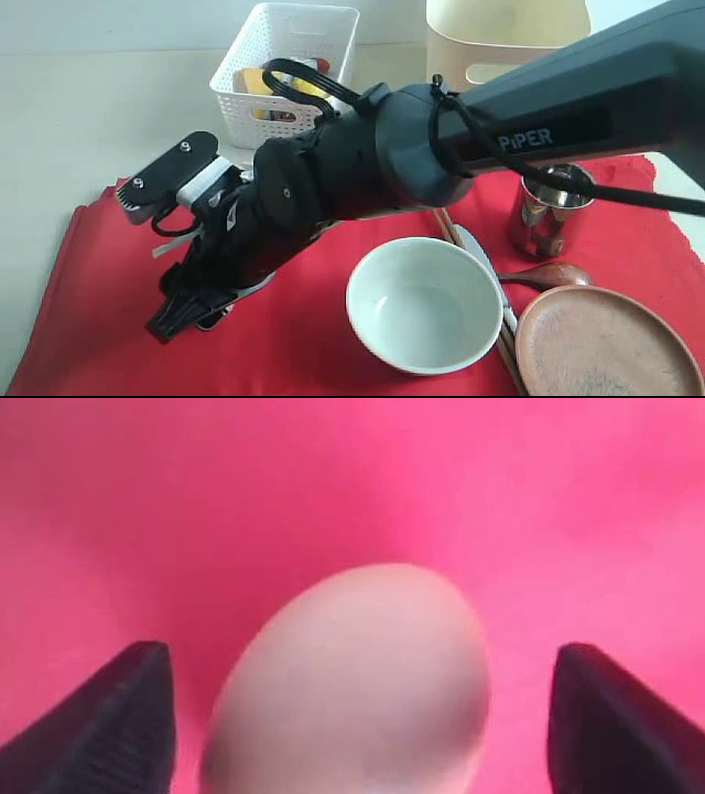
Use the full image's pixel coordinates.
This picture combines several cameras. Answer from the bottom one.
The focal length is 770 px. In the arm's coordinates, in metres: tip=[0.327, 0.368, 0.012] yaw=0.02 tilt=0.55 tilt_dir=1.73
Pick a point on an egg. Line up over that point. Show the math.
Egg: at (347, 729)
Spot straight below the gripper: (368, 700)
Gap right in the image: about -0.003 m
Gap up in the image: about -0.003 m
Image right, in the arm's axes = (cos(yaw), sin(yaw)) = (cos(0.02), sin(0.02)) = (1.000, 0.020)
Image up, in the arm's axes = (-sin(yaw), cos(yaw)) = (-0.020, 1.000)
Move = gap right * image right + gap up * image up = -0.003 * (1.000, 0.020) + (-0.003) * (-0.020, 1.000) = (-0.003, -0.003) m
Goal = tip + move = (0.327, 0.368) + (-0.003, -0.003) = (0.324, 0.365) m
Length of the move = sqrt((-0.003)^2 + (-0.003)^2) = 0.004 m
Already lined up (within 0.02 m)? 0.004 < 0.02, so yes
